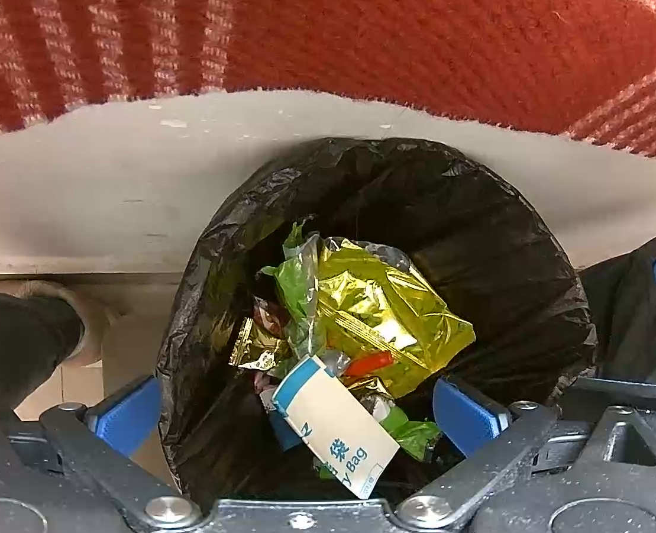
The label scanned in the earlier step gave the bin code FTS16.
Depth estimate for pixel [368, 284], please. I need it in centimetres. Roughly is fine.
~34 cm

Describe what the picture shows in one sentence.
A gripper with blue pads is held over a bin lined with a black bag, which contains shiny wrappers and a white packet, with a red cloth hanging above it.

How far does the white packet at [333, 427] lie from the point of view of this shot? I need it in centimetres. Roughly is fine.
~32 cm

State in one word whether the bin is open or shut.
Open

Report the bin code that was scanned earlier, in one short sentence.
The scanned bin code was FTS16.

